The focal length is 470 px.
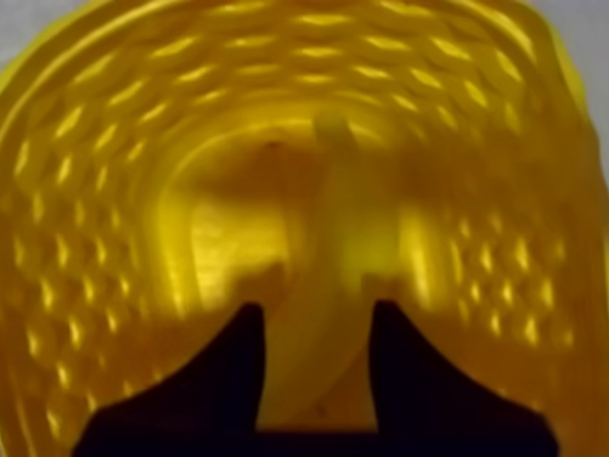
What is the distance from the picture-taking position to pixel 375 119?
209mm

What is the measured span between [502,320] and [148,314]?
14.9cm

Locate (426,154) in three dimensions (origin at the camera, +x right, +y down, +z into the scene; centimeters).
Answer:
(5.4, -3.3, 20.3)

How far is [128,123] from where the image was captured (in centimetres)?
17.5

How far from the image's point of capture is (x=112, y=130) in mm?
170

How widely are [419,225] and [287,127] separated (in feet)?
0.247

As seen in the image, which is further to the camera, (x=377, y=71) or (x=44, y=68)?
(x=377, y=71)

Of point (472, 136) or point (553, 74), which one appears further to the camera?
point (472, 136)

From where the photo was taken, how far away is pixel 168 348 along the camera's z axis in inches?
8.14

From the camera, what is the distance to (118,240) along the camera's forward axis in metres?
0.190

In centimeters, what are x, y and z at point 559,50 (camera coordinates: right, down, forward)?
(6.9, -4.9, 10.9)

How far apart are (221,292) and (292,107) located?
9.0cm

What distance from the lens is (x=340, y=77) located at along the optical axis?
190 mm

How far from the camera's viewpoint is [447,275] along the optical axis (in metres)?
0.201

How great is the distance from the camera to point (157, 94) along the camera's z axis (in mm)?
172

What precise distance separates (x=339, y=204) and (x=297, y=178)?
0.075 ft

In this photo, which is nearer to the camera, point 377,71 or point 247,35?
point 247,35
